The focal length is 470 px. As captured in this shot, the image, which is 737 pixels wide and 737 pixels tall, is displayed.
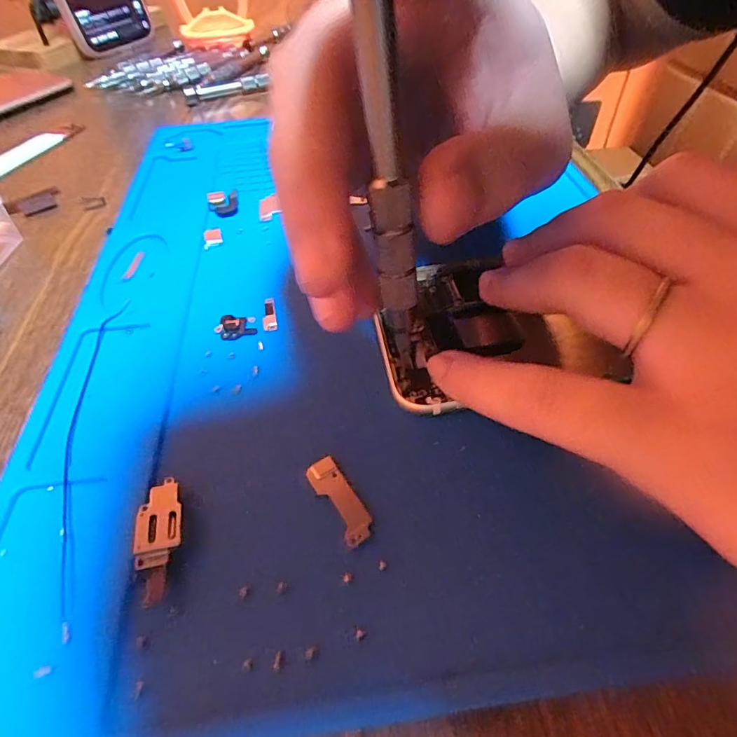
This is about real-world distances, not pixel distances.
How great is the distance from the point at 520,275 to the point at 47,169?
0.939 feet

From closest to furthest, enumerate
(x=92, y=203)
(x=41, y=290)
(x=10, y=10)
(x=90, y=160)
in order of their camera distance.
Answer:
(x=41, y=290), (x=92, y=203), (x=90, y=160), (x=10, y=10)

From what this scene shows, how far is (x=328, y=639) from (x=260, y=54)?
1.475 ft

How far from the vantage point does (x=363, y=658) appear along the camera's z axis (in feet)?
0.326

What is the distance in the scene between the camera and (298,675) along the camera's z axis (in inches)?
3.84

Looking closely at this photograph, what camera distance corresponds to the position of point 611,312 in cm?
11.1

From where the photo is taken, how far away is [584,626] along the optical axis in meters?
0.101

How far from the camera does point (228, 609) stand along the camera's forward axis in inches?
4.22

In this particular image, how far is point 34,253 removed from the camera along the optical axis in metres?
0.216

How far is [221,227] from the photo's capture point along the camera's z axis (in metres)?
0.220

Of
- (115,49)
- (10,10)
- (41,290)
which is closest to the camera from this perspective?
(41,290)

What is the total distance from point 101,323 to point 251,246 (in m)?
0.069

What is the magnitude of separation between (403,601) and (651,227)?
111 mm

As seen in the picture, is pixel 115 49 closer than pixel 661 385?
No

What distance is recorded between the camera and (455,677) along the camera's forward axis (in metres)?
0.097

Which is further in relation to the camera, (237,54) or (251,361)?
(237,54)

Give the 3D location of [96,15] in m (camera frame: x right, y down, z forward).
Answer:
(-0.243, -0.315, 0.420)

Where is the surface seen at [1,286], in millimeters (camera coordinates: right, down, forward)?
(-155, -35, 199)

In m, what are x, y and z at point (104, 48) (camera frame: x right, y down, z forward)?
(-0.245, -0.297, 0.438)

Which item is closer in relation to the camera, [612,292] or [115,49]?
[612,292]

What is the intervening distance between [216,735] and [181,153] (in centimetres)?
28.4

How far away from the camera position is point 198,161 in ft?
0.890

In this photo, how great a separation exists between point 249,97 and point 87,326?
0.254 meters
